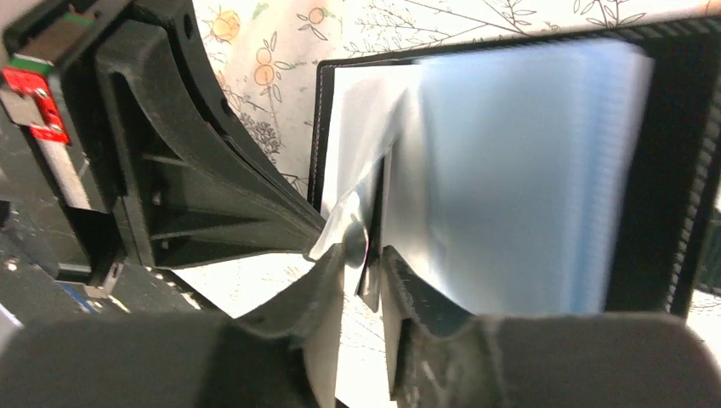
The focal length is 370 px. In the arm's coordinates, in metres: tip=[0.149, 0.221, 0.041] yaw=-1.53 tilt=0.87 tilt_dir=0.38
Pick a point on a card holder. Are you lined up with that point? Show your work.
Card holder: at (672, 183)
Going straight down, the gripper lands at: (383, 243)
Offset right in the image ≈ 0.113 m
Offset up in the image ≈ 0.027 m
Image right, in the arm's axes = (cos(yaw), sin(yaw)) = (cos(-1.53), sin(-1.53)) = (0.041, -0.999)
Image up, in the arm's axes = (-sin(yaw), cos(yaw)) = (0.999, 0.041)
Move = offset right * image right + offset up * image up = 0.113 * (0.041, -0.999) + 0.027 * (0.999, 0.041) = (0.032, -0.112) m
Target = tip + move = (0.149, 0.221) + (0.032, -0.112) = (0.181, 0.109) m
Length of the move = sqrt(0.032^2 + (-0.112)^2) = 0.116 m
Lined up (within 0.02 m)? 0.116 >= 0.02, so no
